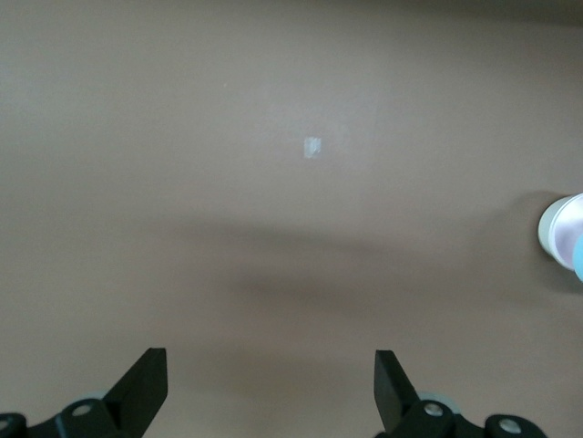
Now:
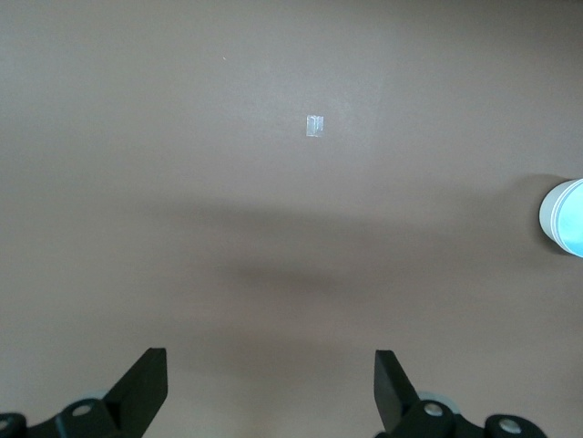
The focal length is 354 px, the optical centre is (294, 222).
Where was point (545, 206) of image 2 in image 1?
[543, 222]
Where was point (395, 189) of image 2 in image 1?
[393, 207]
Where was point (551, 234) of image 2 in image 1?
[549, 249]
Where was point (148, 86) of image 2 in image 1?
[152, 112]
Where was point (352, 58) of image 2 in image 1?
[347, 83]
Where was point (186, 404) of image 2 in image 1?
[188, 424]
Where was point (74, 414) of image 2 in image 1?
on the gripper
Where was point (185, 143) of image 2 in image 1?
[187, 166]
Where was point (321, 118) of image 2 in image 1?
[318, 140]
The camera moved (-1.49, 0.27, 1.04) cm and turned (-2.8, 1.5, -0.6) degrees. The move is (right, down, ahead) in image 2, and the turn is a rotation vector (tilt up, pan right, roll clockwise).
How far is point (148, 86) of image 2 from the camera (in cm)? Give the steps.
Match in image 1: (152, 112)
Lens distortion: small
Corrected for the turn = (152, 112) rotated by (2.8, -1.5, 0.6) degrees = (140, 90)
Shift in x = 140 - 148 = -8 px, too small to triangulate
Estimated depth ≈ 50.7 cm
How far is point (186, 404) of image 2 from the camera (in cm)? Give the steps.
Match in image 1: (188, 424)
Lens distortion: small
Corrected for the turn = (188, 424) rotated by (2.8, -1.5, 0.6) degrees = (179, 402)
Shift in x = 179 - 186 = -7 px, too small to triangulate
Estimated depth ≈ 62.6 cm
